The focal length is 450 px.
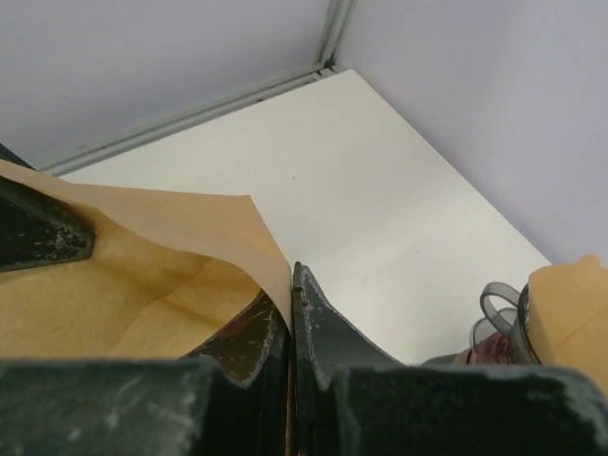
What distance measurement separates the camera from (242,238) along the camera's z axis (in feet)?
0.507

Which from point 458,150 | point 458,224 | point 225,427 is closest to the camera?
point 225,427

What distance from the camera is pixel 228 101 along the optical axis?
2.305 feet

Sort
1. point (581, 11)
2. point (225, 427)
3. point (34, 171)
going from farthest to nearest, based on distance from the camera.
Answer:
point (581, 11), point (34, 171), point (225, 427)

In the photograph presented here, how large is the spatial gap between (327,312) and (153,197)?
82 millimetres

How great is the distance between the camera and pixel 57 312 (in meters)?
0.149

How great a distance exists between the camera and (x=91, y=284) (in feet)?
0.505

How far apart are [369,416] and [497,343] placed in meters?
0.406

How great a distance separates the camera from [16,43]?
454 millimetres

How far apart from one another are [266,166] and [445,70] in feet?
1.005

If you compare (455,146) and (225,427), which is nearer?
(225,427)

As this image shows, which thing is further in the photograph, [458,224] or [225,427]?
[458,224]

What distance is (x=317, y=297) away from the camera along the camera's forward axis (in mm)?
112

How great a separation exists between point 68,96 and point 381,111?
0.470 m

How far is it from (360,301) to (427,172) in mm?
259

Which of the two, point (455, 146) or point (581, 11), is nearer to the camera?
point (581, 11)

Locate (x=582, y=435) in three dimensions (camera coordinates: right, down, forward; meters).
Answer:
(0.019, 0.014, 0.031)

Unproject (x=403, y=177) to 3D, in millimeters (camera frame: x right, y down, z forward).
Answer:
(151, -77, 674)

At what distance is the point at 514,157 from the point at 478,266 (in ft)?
0.550

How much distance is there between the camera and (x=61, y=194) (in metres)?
0.136

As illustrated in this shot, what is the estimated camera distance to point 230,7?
598 millimetres

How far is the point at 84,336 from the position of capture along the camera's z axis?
0.151 metres

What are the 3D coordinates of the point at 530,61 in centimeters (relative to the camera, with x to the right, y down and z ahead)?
(29.1, -21.4, 55.9)
